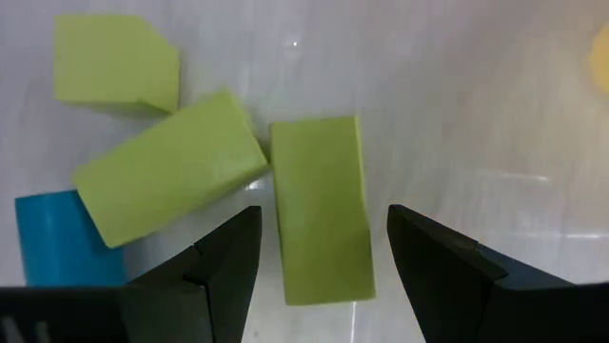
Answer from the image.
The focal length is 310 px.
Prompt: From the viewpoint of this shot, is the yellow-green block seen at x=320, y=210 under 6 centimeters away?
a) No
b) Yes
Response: a

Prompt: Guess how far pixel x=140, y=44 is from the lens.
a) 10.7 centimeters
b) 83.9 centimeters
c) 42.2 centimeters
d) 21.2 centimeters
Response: a

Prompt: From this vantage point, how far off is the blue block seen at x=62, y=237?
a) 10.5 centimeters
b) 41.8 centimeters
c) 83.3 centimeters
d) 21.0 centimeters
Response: a

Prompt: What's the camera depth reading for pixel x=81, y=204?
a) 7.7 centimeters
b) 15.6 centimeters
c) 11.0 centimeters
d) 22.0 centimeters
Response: c

